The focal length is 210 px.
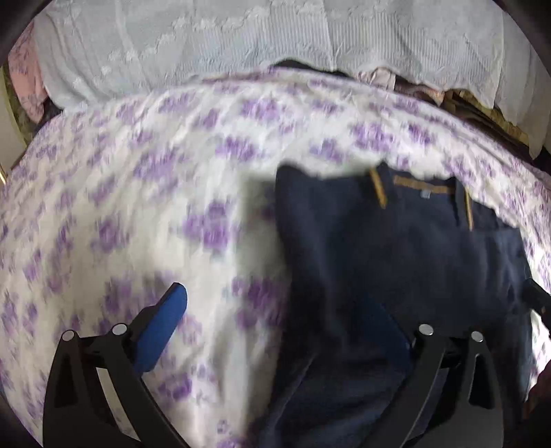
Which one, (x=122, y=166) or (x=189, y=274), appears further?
(x=122, y=166)

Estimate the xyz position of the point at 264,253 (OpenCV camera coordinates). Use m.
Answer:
(-0.006, 0.020, 0.157)

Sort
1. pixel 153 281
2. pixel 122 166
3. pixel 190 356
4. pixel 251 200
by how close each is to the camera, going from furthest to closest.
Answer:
pixel 122 166 → pixel 251 200 → pixel 153 281 → pixel 190 356

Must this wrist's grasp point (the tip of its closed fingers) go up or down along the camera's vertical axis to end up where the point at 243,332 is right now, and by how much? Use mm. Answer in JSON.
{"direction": "down", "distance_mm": 32}

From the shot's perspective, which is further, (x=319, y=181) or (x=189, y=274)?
(x=319, y=181)

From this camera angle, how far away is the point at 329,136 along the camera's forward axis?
25.0 cm

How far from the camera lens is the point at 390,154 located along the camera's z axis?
0.782 feet

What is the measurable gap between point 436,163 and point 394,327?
0.941 ft

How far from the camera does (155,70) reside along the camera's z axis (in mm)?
373

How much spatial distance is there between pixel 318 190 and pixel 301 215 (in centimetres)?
3.8

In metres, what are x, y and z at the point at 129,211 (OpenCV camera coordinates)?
(-0.132, -0.014, 0.163)

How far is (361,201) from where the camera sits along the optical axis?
177 millimetres

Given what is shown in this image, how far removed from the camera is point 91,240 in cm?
14.5

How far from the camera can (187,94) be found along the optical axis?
29.8cm

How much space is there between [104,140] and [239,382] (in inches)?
15.60

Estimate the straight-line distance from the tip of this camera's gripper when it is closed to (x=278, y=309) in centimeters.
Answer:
2.0

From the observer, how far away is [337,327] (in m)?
0.109

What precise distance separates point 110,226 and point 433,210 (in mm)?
327

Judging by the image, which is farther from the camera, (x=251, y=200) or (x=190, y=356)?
(x=251, y=200)

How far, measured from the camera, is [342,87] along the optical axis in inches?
11.75

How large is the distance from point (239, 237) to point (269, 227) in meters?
0.026

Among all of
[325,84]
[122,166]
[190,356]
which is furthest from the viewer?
[325,84]

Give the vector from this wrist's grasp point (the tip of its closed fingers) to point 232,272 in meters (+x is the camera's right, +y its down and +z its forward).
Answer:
(-0.028, -0.003, 0.014)

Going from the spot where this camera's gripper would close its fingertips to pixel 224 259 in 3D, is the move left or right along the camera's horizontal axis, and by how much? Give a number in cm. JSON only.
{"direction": "left", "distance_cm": 3.4}

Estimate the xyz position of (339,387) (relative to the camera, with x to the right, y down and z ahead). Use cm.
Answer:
(3.9, 9.3, 9.3)

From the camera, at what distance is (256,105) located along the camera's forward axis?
0.880ft

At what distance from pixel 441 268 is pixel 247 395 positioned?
6.99 inches
